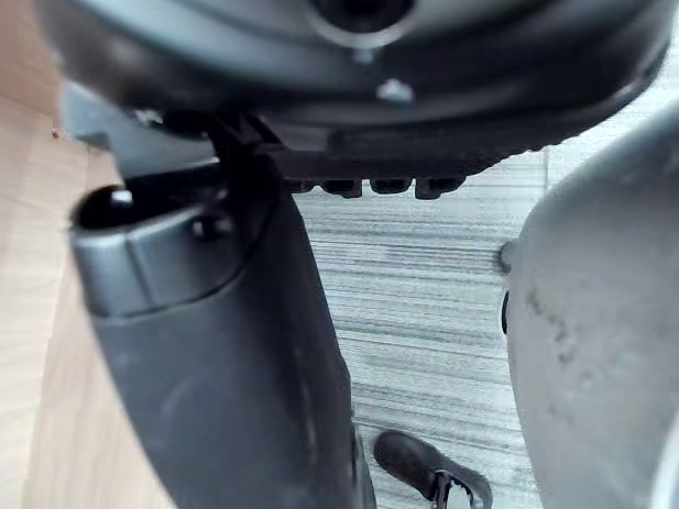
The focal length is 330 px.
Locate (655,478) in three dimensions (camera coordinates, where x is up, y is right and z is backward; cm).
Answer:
(-5.6, 7.8, -8.0)

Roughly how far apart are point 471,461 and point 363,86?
64.3cm

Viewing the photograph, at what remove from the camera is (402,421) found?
0.571 meters

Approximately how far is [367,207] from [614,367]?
0.545 metres

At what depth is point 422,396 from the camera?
56.7cm

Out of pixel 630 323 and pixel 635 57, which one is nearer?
pixel 635 57

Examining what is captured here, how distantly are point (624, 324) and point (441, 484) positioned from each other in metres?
0.525

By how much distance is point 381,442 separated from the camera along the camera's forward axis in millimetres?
551

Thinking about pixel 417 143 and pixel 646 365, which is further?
pixel 646 365

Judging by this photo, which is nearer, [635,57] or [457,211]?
[635,57]

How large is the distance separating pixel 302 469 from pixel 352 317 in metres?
0.559

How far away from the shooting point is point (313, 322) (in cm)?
6.4

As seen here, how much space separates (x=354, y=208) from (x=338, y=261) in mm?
105

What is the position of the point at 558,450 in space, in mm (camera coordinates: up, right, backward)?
(-60, 67, -101)

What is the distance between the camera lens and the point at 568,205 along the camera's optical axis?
0.431 ft

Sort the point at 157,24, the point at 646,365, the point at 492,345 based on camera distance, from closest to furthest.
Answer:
the point at 157,24 → the point at 646,365 → the point at 492,345

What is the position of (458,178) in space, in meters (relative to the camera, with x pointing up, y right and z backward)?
(0.022, 0.034, -0.096)

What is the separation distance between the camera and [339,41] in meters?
0.042

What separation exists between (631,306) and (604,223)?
0.133ft

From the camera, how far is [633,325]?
3.95 inches

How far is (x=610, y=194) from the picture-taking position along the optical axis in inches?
5.45

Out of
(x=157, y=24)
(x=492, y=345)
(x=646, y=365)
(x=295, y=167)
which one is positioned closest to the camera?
(x=157, y=24)

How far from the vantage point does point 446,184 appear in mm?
114
